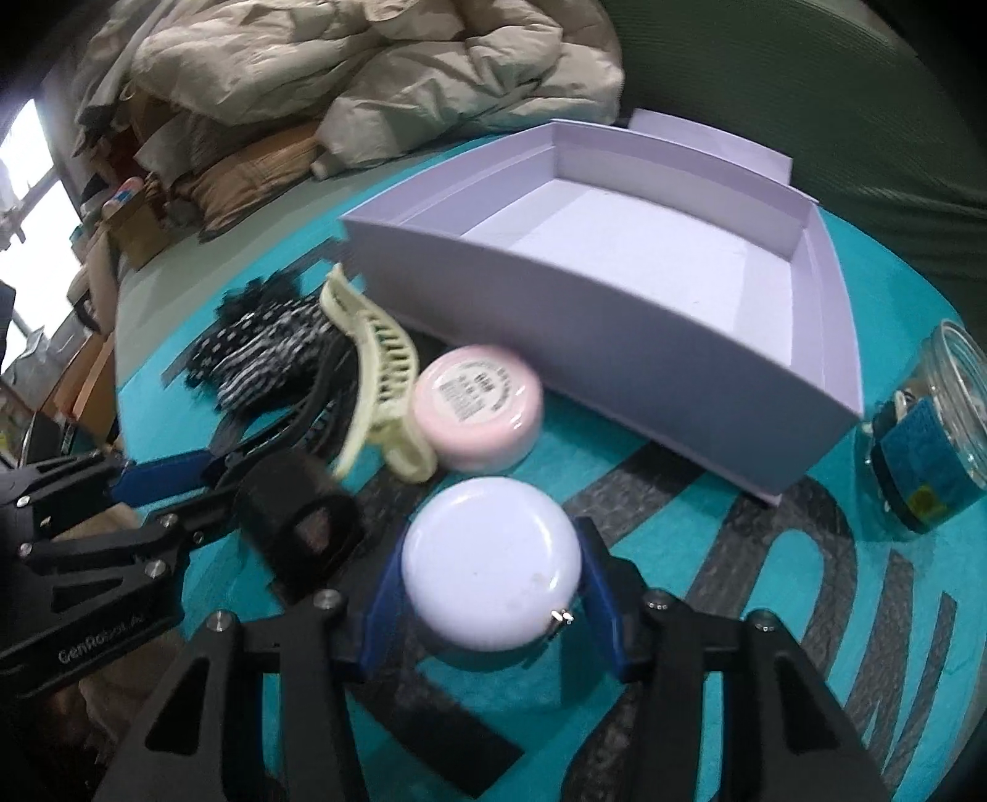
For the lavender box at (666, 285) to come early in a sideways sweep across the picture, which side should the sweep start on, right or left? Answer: right
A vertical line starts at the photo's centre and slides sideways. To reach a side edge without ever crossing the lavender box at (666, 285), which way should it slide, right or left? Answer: left
